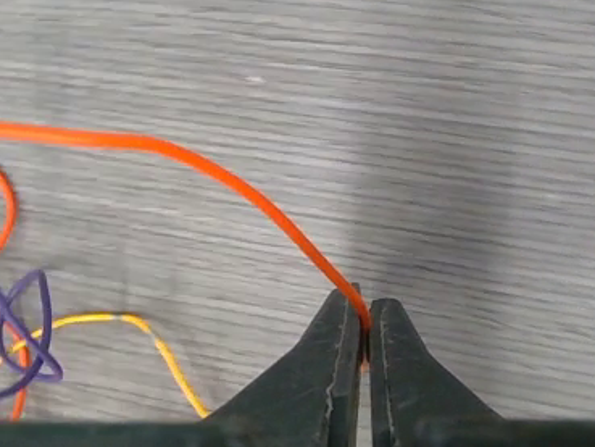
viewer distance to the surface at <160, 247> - 7 inches
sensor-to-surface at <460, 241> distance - 6 inches
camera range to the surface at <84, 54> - 7 inches
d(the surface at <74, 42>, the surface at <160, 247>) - 2 inches
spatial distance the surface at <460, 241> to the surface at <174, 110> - 3 inches
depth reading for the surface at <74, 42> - 7 inches
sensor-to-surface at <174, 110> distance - 7 inches
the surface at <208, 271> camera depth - 7 inches
